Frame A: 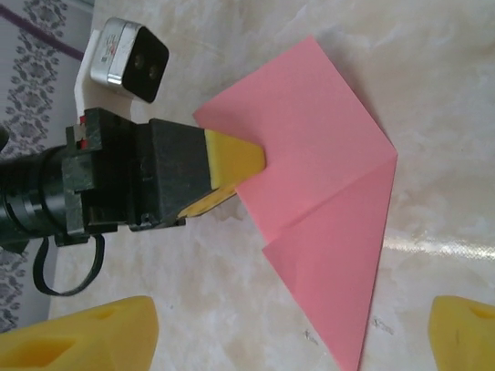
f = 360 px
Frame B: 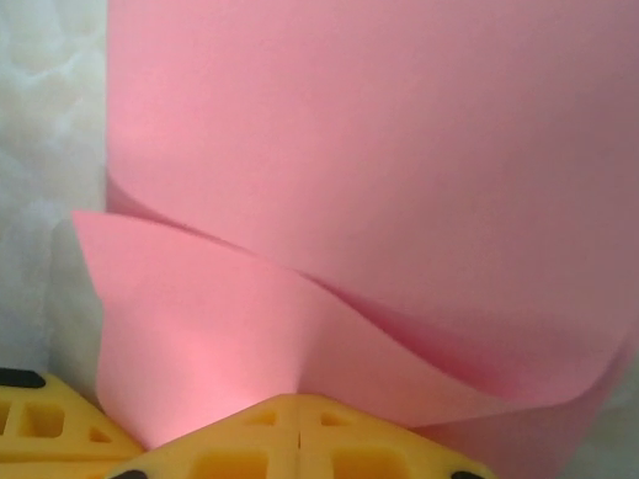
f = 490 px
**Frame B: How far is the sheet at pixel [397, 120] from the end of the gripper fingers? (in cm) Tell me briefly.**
About 5.9 centimetres straight-line.

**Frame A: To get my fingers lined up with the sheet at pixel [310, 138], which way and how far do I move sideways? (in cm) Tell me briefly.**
Roughly 1.1 centimetres to the right.

